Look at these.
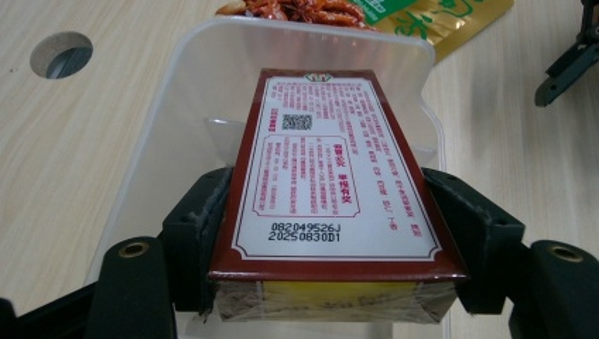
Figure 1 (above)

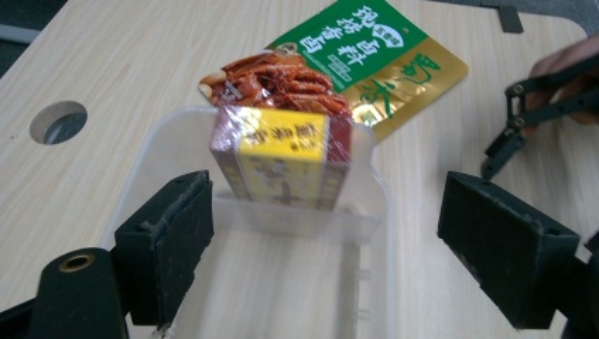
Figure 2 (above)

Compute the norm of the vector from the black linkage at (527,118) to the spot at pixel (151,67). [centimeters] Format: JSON {"result_cm": 33.2}
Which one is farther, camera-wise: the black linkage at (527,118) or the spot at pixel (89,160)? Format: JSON {"result": "spot at pixel (89,160)"}
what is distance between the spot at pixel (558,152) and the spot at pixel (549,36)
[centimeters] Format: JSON {"result_cm": 16.0}
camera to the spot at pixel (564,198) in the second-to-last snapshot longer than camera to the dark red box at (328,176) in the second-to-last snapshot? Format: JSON {"result": true}
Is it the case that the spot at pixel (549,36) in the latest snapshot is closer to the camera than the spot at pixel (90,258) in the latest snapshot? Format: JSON {"result": false}
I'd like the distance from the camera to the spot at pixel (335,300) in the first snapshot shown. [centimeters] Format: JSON {"result_cm": 7.3}
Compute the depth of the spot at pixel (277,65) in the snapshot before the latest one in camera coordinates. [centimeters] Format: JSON {"result_cm": 17.2}
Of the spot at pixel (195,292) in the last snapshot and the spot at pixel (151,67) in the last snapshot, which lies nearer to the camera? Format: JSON {"result": "spot at pixel (195,292) in the last snapshot"}
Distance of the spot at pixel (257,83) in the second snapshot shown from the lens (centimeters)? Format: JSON {"result_cm": 29.1}
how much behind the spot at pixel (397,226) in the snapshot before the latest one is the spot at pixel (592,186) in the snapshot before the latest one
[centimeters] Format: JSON {"result_cm": 14.4}
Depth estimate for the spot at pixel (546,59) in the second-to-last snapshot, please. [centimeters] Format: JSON {"result_cm": 26.3}
